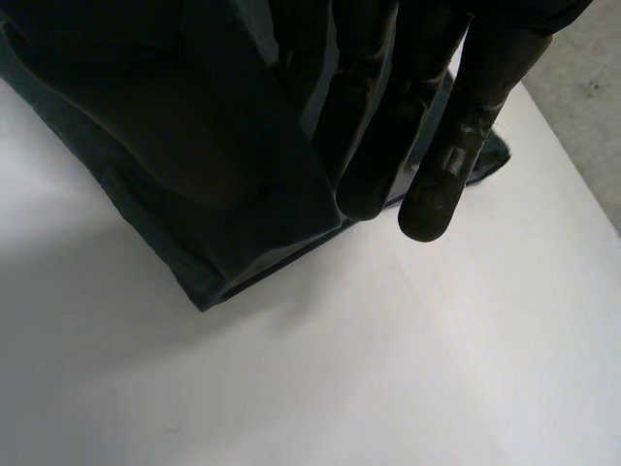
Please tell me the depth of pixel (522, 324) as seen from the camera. Approximately 30.3 cm.
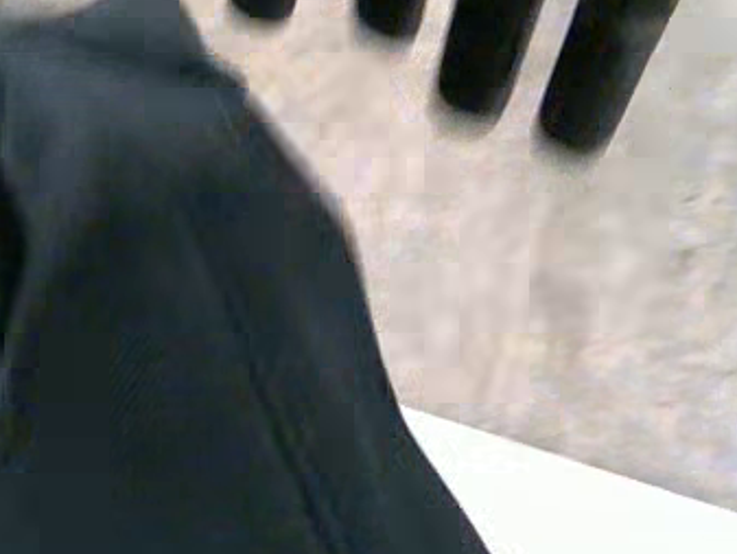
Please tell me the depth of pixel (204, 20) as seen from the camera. Approximately 71.7 cm.
